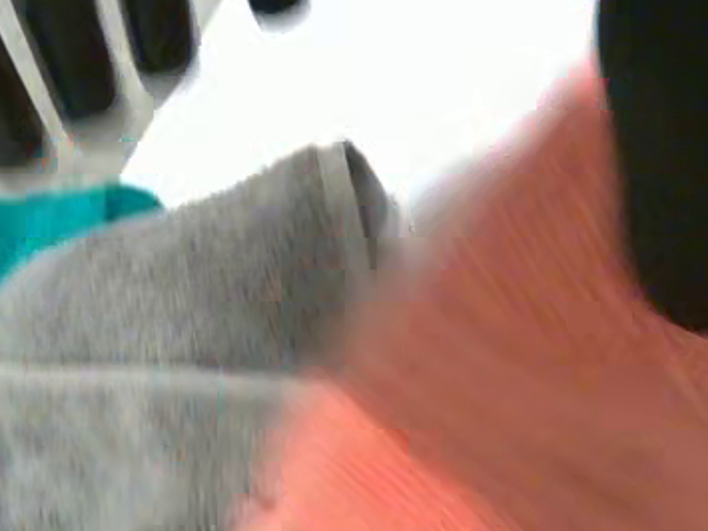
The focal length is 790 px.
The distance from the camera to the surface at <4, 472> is 25.0 centimetres.
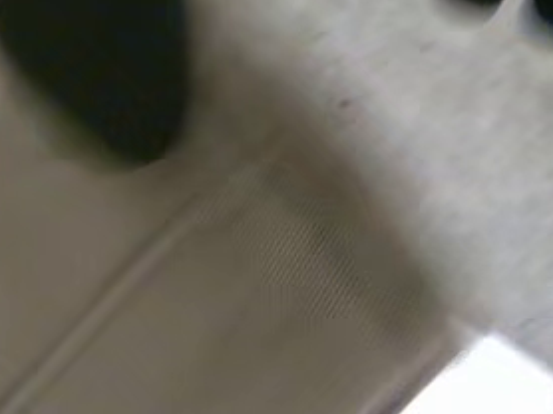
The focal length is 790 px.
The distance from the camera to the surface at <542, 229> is 51.4 centimetres.
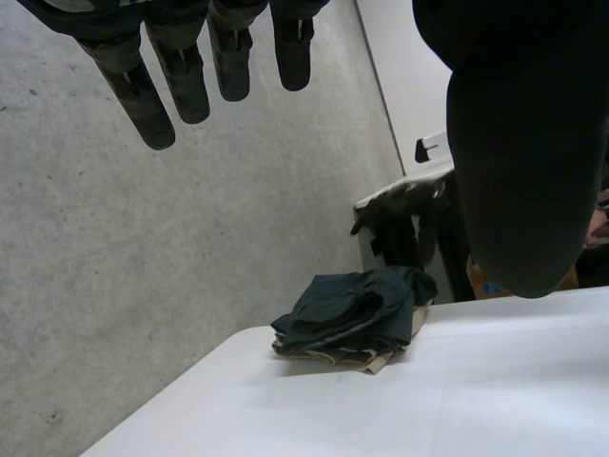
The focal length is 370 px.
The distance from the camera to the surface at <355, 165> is 193.3 centimetres.
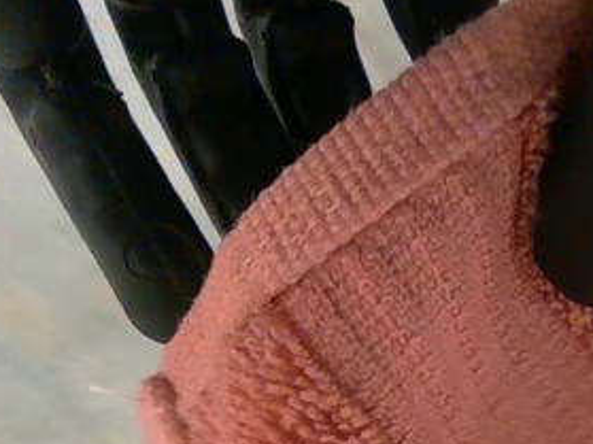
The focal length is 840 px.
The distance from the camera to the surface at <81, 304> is 59.0 centimetres.
